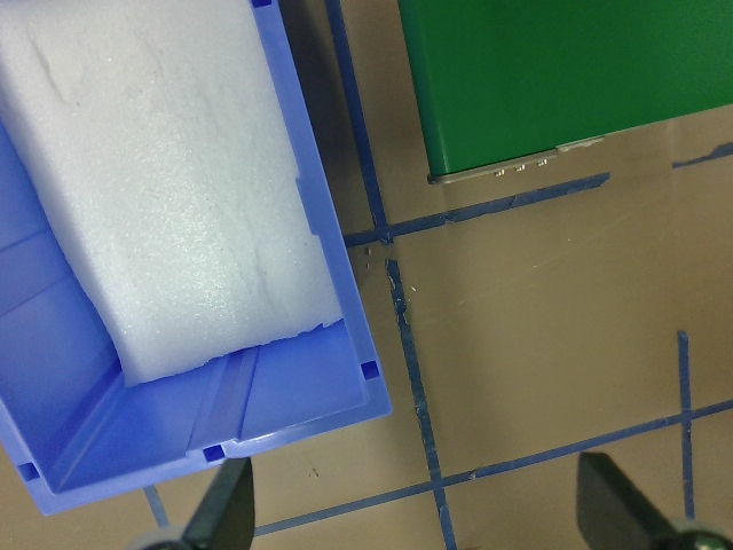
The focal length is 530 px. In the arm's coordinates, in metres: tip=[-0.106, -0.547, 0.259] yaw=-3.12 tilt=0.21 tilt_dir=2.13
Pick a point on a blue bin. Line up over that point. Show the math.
Blue bin: at (87, 438)
Going straight down, the gripper lands at: (367, 319)
Gap right in the image ≈ -0.170 m
Gap up in the image ≈ -0.083 m
Image right, in the arm's axes = (cos(yaw), sin(yaw)) = (cos(-3.12), sin(-3.12)) = (-1.000, -0.022)
Image up, in the arm's axes = (-sin(yaw), cos(yaw)) = (0.022, -1.000)
Move = gap right · image right + gap up · image up = -0.170 · (-1.000, -0.022) + (-0.083) · (0.022, -1.000) = (0.168, 0.087) m
Goal = tip + move = (-0.106, -0.547) + (0.168, 0.087) = (0.062, -0.460) m
Distance to move = √(0.168² + 0.087²) = 0.189 m
Lined up to begin with (within 0.02 m)? 0.189 ≥ 0.02, so no
